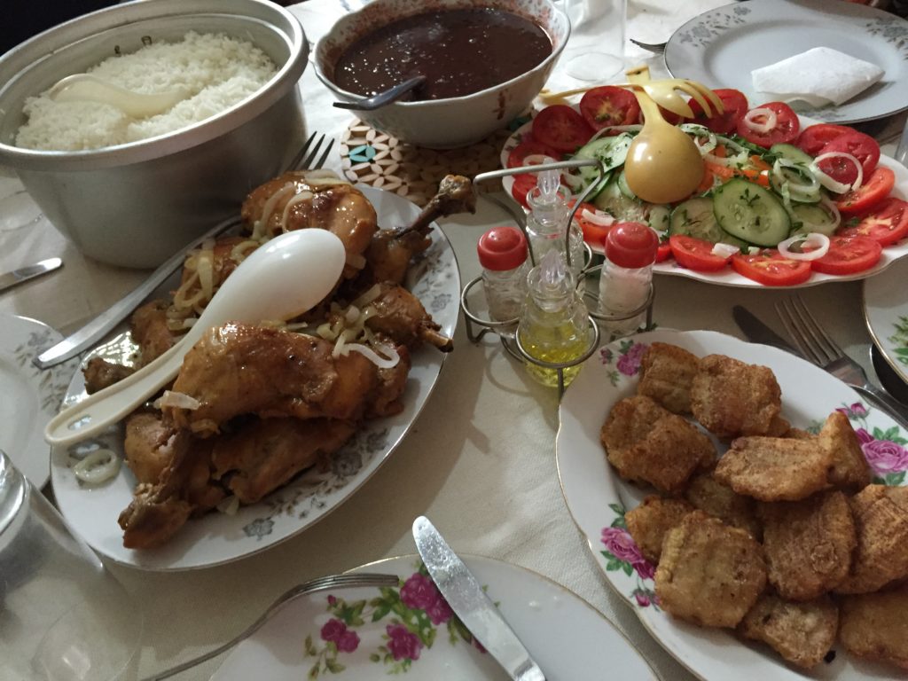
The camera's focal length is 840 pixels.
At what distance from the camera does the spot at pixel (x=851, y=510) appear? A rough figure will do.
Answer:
About 0.42 m.
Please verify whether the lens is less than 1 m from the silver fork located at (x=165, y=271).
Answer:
Yes.
